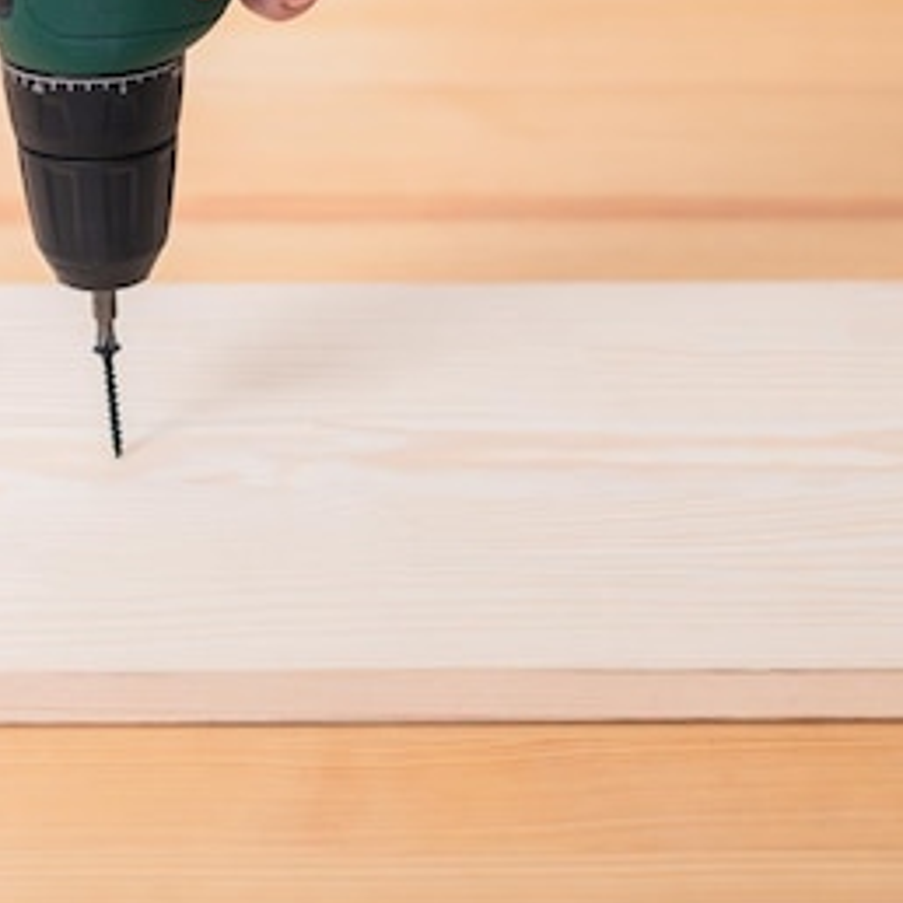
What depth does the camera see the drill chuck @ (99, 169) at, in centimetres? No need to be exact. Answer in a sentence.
The drill chuck @ (99, 169) has a depth from the camera of 76 cm.
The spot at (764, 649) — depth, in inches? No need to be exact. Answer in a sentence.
The z-distance from the camera to the spot at (764, 649) is 29 in.
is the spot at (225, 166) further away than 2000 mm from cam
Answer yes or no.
No
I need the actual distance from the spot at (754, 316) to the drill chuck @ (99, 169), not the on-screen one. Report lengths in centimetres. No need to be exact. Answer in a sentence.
distance from the spot at (754, 316) to the drill chuck @ (99, 169) is roughly 21 cm
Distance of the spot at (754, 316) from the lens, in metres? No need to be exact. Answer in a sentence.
The spot at (754, 316) lies at roughly 0.85 m from the camera.
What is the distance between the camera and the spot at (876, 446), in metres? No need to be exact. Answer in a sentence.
The distance from the camera to the spot at (876, 446) is 0.79 m.
